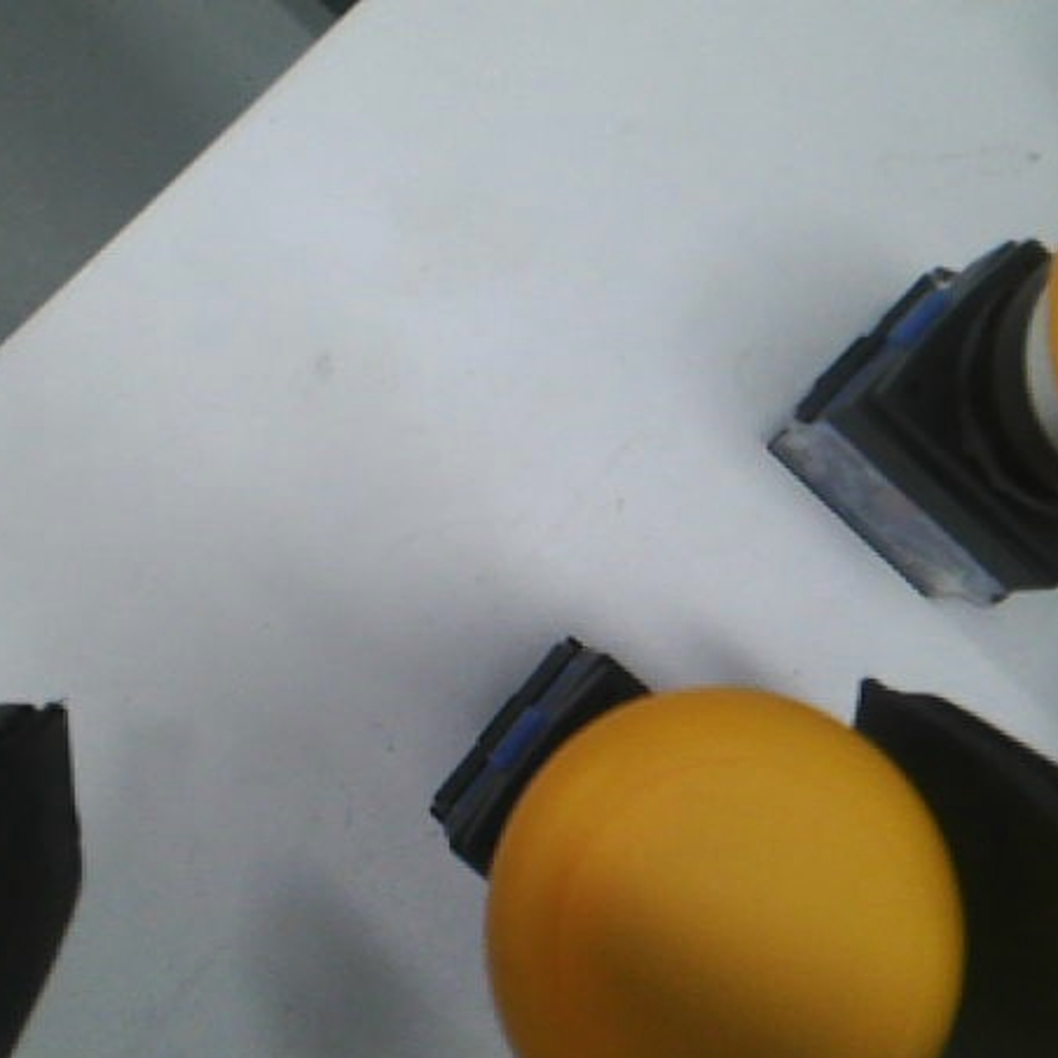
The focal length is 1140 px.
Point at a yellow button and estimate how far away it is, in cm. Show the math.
Position in the image: (724, 907)
Endpoints: (490, 905), (958, 905)
Span in the image = 958 - 490 = 468 px
Physical span: about 3.7 cm
Depth = focal length * physical span / span in the image = 1140 * 3.7 / 468 = 9.0 cm
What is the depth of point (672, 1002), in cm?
8.9
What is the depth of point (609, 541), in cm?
17.0
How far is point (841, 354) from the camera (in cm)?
17.4
